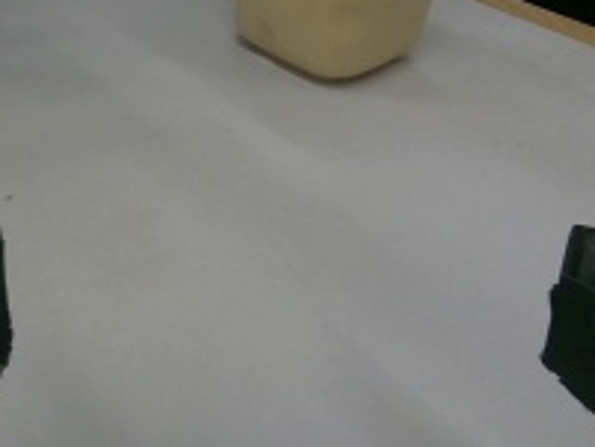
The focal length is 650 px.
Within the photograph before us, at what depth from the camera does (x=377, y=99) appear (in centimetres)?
32.9

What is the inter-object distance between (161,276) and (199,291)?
0.56 inches

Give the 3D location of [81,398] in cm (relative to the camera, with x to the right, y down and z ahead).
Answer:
(-5.9, 4.8, 16.9)

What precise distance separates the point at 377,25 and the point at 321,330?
17.5 centimetres

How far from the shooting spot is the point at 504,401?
0.194 meters

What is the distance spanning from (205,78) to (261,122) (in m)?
0.048

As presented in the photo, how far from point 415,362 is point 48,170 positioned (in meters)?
0.153

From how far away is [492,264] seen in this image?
242 mm

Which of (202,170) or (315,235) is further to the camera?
(202,170)

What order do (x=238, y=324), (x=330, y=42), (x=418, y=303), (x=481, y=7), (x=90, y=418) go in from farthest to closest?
(x=481, y=7) → (x=330, y=42) → (x=418, y=303) → (x=238, y=324) → (x=90, y=418)

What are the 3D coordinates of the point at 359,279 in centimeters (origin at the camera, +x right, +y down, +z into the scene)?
(2.0, 1.9, 22.4)

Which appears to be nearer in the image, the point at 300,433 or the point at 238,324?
the point at 300,433

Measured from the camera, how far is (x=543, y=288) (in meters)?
0.236

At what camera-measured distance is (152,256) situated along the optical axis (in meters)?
0.216

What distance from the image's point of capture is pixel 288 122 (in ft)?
0.978

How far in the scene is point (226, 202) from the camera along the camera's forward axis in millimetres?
245

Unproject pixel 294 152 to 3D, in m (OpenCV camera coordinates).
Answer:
(-0.002, -0.031, 0.280)

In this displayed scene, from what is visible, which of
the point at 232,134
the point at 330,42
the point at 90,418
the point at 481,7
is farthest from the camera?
the point at 481,7

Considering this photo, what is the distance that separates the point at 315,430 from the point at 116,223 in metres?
0.103

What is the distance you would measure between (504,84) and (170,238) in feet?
0.734

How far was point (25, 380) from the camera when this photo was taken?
17.0 cm

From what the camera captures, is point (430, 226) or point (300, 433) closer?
point (300, 433)

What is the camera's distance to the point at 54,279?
0.657 ft
